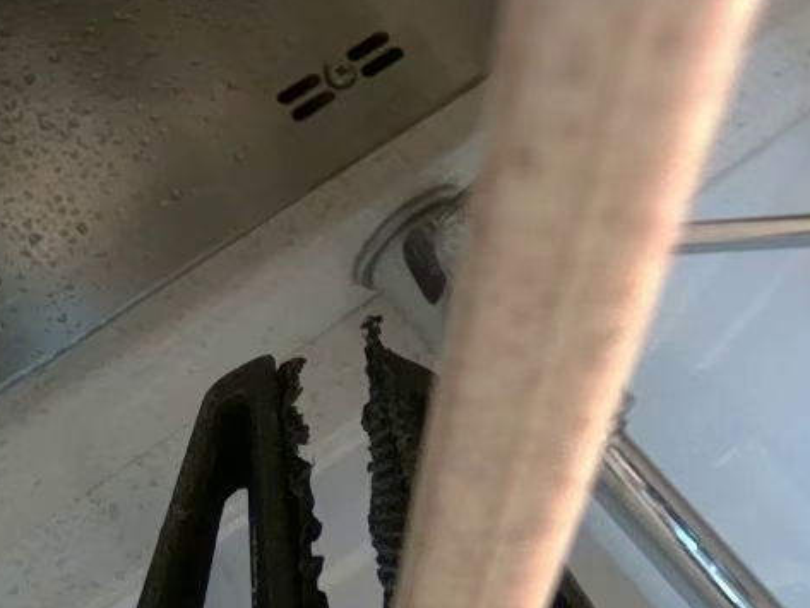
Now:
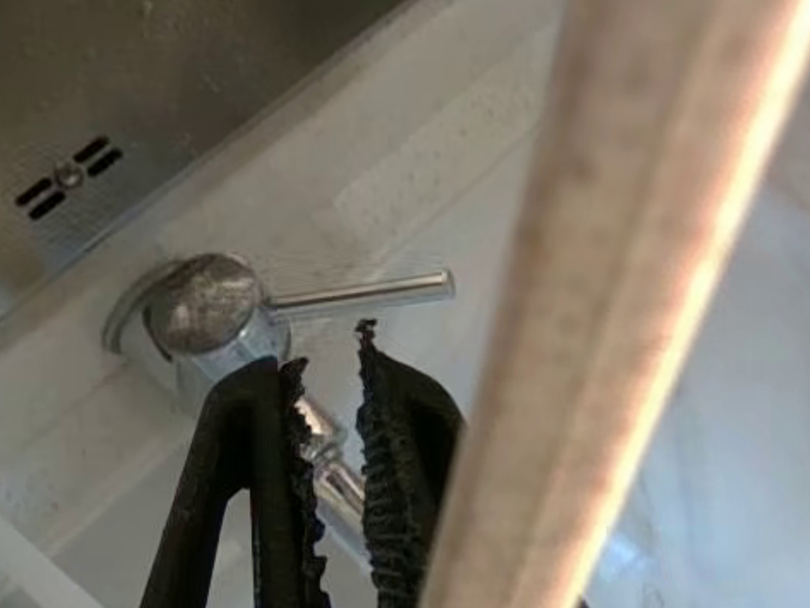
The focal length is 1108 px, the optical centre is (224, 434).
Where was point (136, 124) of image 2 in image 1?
[421, 20]
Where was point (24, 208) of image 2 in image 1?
[287, 106]
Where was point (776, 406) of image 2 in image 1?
out of view
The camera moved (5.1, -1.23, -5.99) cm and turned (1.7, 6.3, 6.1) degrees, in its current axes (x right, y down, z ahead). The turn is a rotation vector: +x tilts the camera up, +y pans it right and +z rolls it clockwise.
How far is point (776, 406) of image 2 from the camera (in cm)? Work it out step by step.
Same point in image 1: out of view, so can't triangulate
Estimated depth ≈ 55.0 cm
